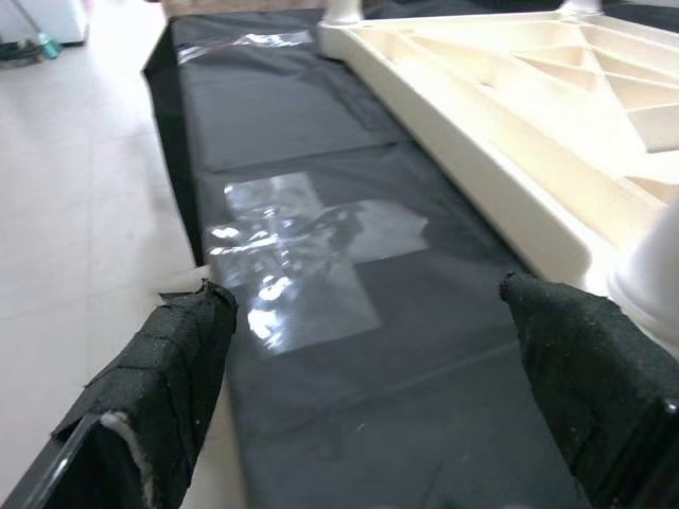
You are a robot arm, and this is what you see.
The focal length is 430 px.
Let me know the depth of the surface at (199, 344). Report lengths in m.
0.081 m

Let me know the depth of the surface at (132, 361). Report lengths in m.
0.068 m

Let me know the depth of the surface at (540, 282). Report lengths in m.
0.093 m

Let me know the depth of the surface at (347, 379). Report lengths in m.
0.182 m

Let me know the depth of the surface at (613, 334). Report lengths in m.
0.069 m

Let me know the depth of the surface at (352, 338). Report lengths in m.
0.199 m

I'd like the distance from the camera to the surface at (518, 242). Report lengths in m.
0.241 m

